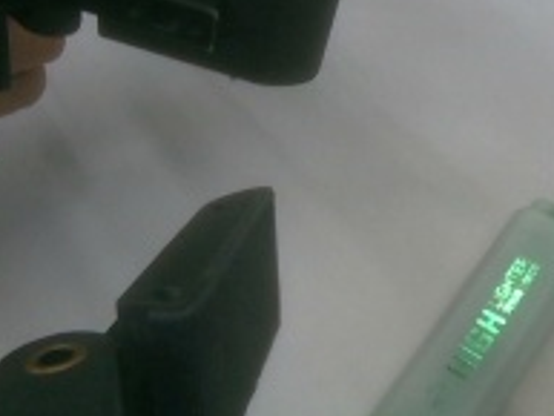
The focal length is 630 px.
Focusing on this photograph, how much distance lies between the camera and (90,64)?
0.285 m

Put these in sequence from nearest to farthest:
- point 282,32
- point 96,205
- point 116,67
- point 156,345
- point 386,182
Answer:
point 156,345 < point 282,32 < point 386,182 < point 96,205 < point 116,67

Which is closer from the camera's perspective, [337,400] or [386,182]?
[337,400]

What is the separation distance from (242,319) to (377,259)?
10.7 cm

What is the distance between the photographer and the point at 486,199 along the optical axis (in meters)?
0.187

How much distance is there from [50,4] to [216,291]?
2.55 inches

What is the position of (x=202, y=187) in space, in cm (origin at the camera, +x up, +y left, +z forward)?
(0.7, 2.4, 22.4)

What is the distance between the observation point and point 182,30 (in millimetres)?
112

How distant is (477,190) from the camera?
0.189 metres

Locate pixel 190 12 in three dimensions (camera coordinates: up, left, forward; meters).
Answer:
(0.033, 0.014, 0.109)

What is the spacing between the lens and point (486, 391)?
0.463ft

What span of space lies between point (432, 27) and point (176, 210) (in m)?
0.120

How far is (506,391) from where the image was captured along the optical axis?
0.474 feet

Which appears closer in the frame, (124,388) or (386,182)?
(124,388)

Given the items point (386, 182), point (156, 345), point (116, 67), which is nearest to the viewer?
point (156, 345)

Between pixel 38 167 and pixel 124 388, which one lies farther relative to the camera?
pixel 38 167

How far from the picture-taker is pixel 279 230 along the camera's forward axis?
0.203 m

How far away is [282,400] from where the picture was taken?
170mm

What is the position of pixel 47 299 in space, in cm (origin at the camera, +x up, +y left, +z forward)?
(-2.9, 7.0, 21.4)

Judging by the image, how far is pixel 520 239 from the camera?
158mm

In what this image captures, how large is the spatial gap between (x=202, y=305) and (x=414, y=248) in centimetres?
12.3

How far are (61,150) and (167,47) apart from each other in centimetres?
15.1

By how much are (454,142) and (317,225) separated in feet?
0.178
